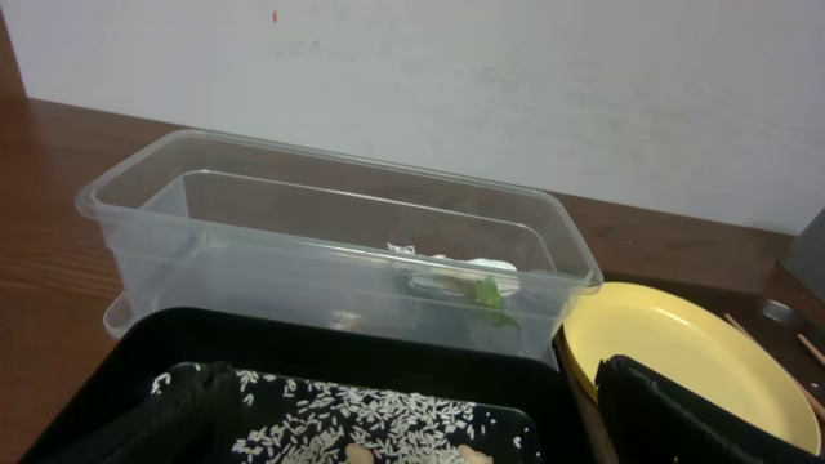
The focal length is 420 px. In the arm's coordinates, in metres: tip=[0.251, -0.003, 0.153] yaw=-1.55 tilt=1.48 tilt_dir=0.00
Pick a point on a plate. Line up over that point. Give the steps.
Plate: at (634, 321)
Going straight down, the gripper lands: below the image
Gap right in the image ≈ 0.238 m
Gap up in the image ≈ 0.223 m
Image right, in the arm's axes = (cos(yaw), sin(yaw)) = (cos(-1.55), sin(-1.55)) = (0.021, -1.000)
Image up, in the arm's axes = (-sin(yaw), cos(yaw)) = (1.000, 0.021)
Move = gap right × image right + gap up × image up = 0.238 × (0.021, -1.000) + 0.223 × (1.000, 0.021) = (0.228, -0.233) m
Goal = tip + move = (0.251, -0.003) + (0.228, -0.233) = (0.479, -0.236) m
Distance to move = √(0.228² + (-0.233)²) = 0.326 m
Already lined up (within 0.02 m)? 0.326 ≥ 0.02, so no
